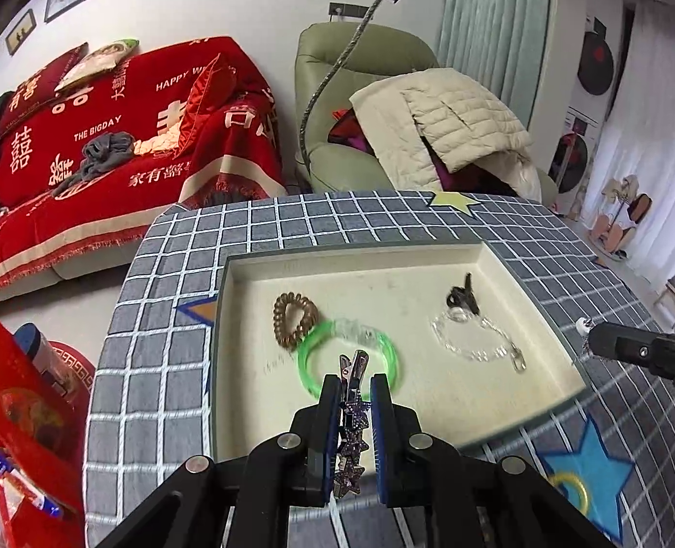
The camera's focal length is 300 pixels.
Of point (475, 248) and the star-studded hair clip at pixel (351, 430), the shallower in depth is the star-studded hair clip at pixel (351, 430).
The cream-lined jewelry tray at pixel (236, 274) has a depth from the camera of 28.9 centimeters.
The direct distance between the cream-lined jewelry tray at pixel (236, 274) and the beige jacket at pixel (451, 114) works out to 66.9 centimeters.
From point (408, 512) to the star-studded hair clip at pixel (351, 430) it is 10.3 centimeters.
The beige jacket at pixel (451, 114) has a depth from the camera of 64.9 centimeters.
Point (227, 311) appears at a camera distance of 24.8 centimeters.
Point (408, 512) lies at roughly 14.2 centimeters from the camera.
